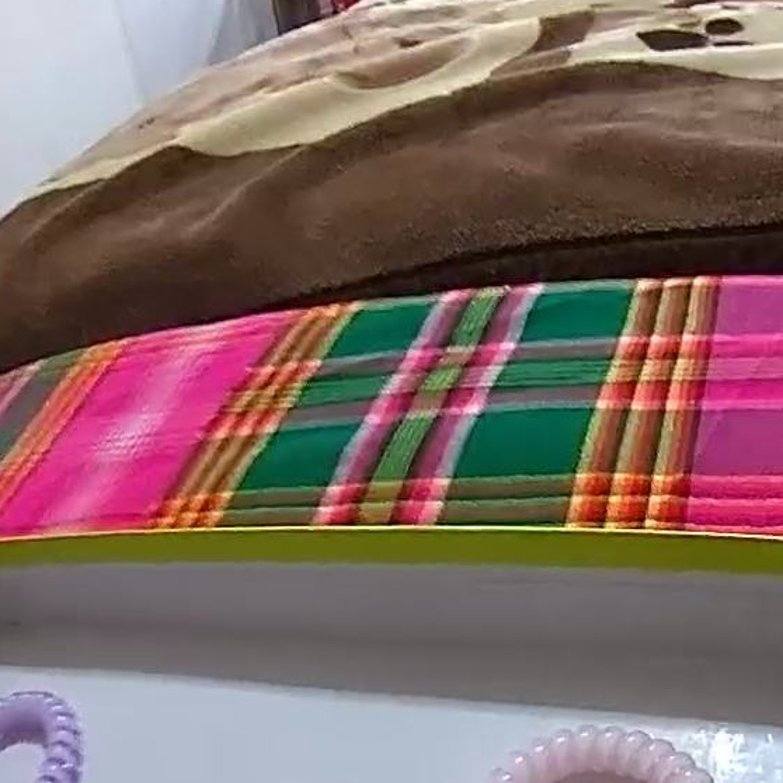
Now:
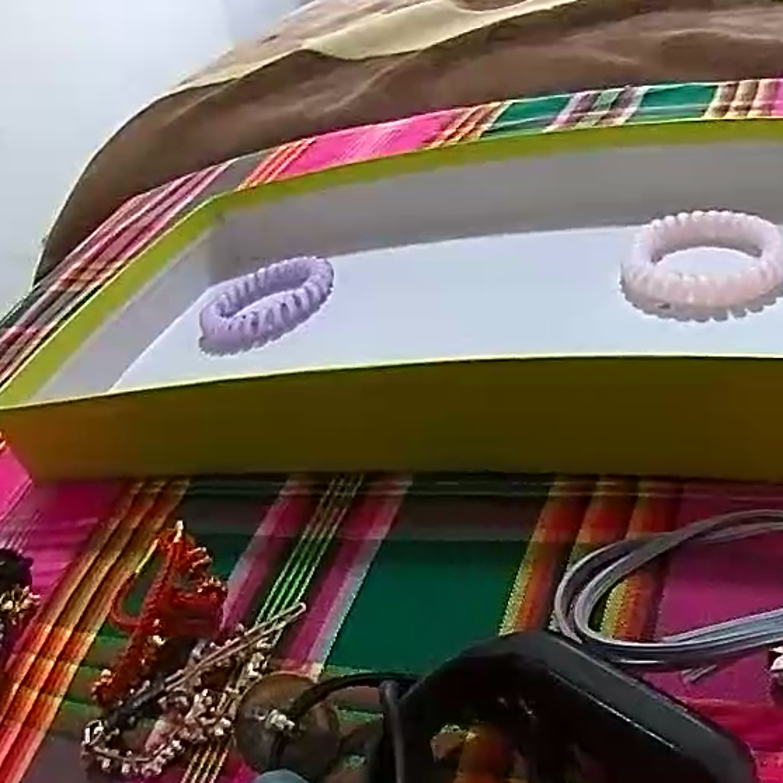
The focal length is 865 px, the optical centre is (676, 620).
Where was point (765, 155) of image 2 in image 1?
[704, 597]
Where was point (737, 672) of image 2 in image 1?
out of view
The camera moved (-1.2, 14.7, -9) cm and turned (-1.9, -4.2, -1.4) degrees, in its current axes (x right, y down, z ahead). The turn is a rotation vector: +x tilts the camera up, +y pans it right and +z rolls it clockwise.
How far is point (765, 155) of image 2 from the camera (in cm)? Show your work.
In image 1: (704, 597)
Lens distortion: too large to triangulate
Estimated depth ≈ 26.1 cm
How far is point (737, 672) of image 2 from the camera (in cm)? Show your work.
In image 1: out of view, so can't triangulate
Estimated depth ≈ 15.6 cm
